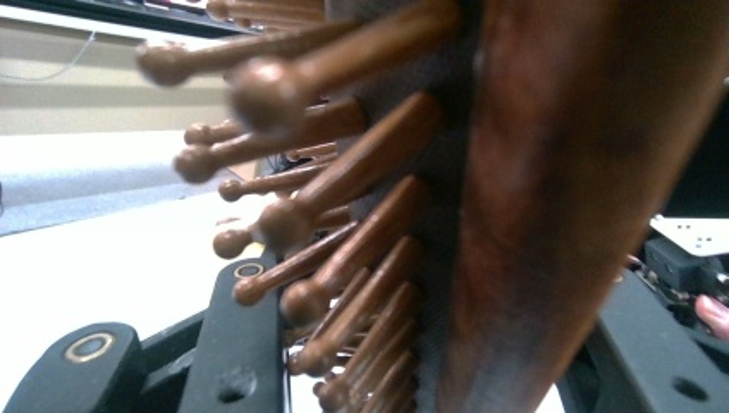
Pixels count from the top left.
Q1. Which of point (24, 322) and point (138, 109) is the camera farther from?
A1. Point (138, 109).

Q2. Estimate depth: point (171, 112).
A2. 1.50 metres.

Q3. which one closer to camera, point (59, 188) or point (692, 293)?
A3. Point (692, 293).

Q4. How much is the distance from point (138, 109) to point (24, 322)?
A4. 1.36 metres.

